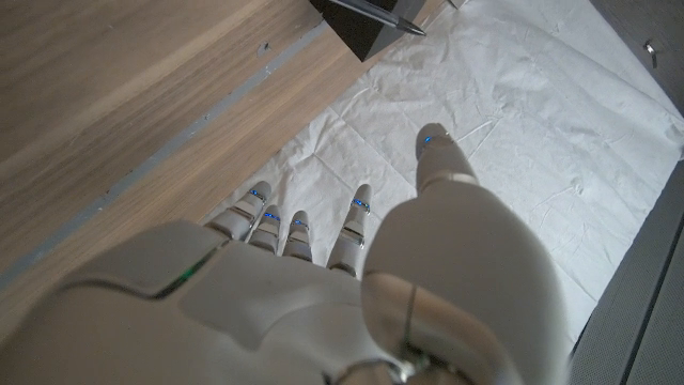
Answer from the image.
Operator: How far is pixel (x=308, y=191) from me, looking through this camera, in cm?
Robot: 50.8
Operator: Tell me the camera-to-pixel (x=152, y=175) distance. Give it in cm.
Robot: 24.3
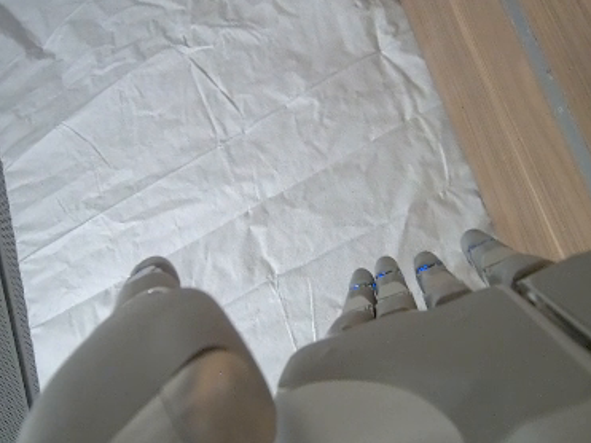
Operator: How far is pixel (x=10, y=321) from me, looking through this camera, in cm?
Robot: 133.5
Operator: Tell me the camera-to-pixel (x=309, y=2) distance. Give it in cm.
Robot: 58.0
